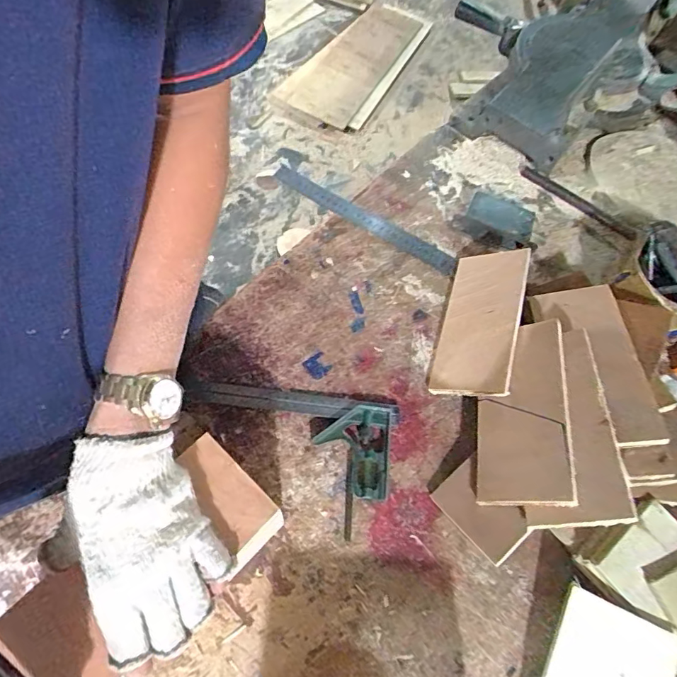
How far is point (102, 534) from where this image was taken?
0.29 metres

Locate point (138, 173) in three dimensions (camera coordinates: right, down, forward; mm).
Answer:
(-111, -91, 258)

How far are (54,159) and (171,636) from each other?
289mm

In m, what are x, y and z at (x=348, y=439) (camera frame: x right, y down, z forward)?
(0.010, 0.108, 0.498)

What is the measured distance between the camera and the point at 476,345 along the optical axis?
1.713 ft

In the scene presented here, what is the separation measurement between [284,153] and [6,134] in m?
1.54

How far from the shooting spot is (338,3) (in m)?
1.99

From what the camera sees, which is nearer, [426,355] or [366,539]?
[366,539]

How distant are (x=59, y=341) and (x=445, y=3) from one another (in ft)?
8.51

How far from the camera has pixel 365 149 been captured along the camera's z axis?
168.8cm

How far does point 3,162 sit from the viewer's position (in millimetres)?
194

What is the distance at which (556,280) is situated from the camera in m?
0.58

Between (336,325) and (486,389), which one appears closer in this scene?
(486,389)

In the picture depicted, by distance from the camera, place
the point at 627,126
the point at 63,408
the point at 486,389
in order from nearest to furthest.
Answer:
the point at 63,408, the point at 486,389, the point at 627,126

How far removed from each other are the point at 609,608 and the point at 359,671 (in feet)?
0.74

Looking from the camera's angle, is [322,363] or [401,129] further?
[401,129]

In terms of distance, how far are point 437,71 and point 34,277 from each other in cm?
213.8

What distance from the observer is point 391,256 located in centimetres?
62.4

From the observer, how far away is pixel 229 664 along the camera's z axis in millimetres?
407

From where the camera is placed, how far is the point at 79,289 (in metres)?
0.27

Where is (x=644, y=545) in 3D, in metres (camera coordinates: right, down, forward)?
(0.281, 0.190, 0.428)

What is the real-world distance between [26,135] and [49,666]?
1.057 ft

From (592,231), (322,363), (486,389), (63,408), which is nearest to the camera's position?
(63,408)
